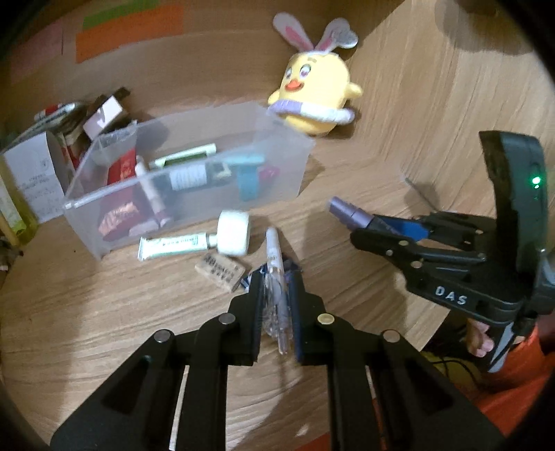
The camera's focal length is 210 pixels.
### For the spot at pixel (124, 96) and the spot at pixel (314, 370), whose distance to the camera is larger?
spot at pixel (124, 96)

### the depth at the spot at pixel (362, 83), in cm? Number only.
33.5

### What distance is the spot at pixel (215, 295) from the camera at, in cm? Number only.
16.4

